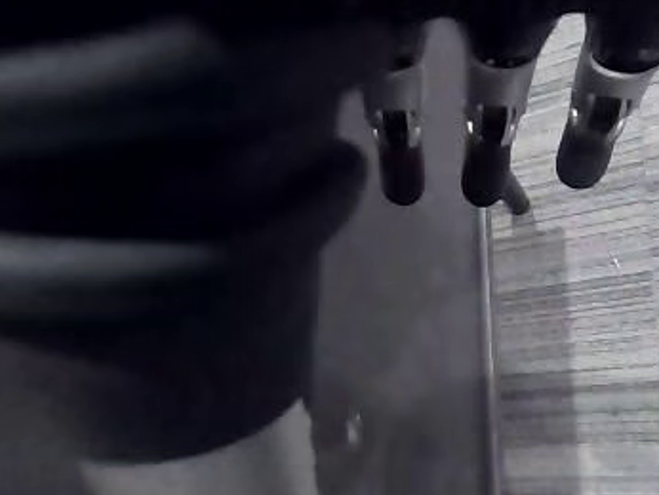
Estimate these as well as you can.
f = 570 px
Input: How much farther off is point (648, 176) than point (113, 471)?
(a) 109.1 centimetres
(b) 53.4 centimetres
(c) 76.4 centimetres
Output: b
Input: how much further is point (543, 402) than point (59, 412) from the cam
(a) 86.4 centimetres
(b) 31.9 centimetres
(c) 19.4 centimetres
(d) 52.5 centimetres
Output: d
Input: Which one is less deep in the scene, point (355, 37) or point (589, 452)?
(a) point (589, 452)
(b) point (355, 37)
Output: b
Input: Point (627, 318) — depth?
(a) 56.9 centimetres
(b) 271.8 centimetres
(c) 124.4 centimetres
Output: a
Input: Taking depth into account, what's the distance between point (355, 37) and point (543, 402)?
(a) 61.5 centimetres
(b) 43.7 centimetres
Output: a
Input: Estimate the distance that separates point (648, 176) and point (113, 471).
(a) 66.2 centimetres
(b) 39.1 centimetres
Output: a
